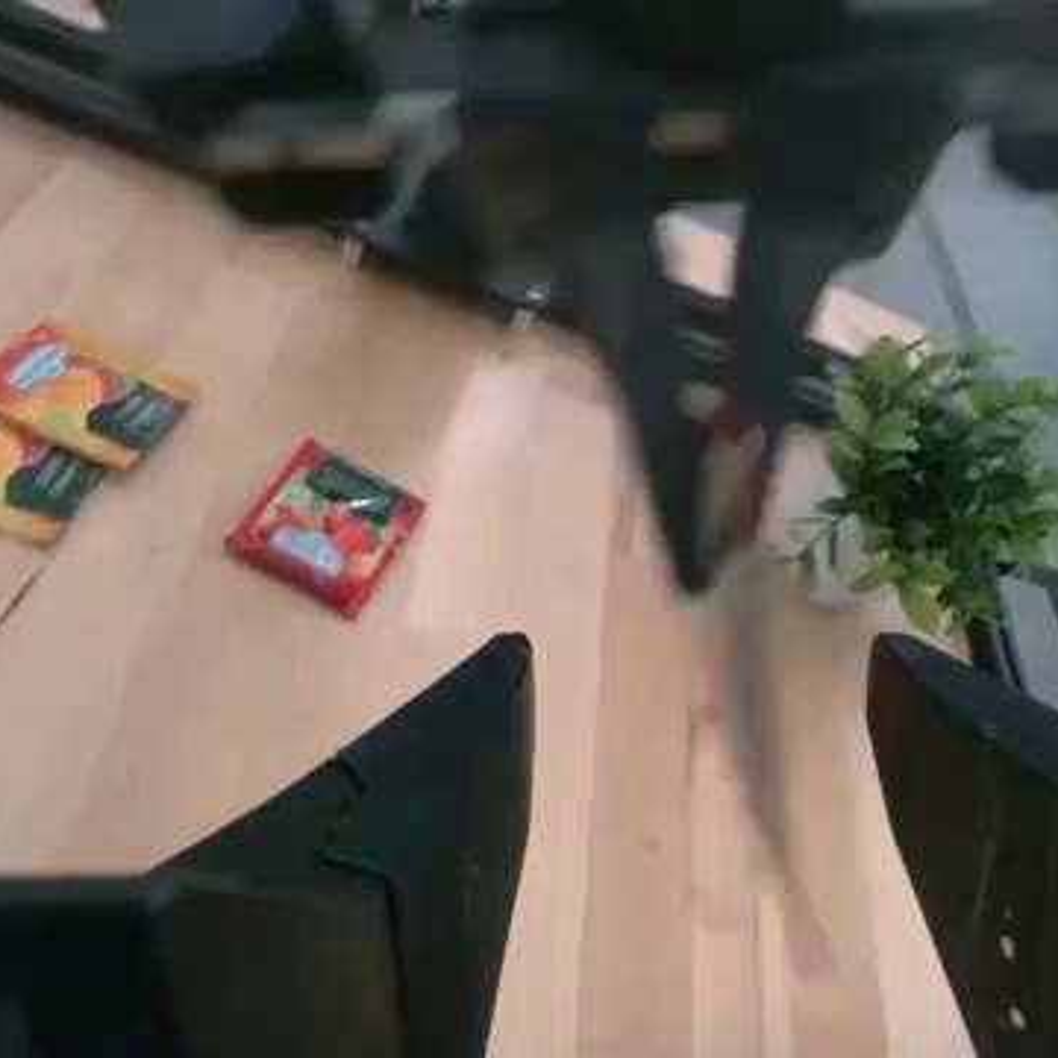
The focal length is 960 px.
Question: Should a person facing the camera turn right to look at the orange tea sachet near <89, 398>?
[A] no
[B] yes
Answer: [B] yes

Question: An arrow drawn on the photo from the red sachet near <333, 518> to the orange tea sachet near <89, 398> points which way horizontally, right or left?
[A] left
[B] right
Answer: [A] left

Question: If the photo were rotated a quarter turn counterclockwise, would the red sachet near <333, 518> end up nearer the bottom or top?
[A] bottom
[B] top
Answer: [A] bottom

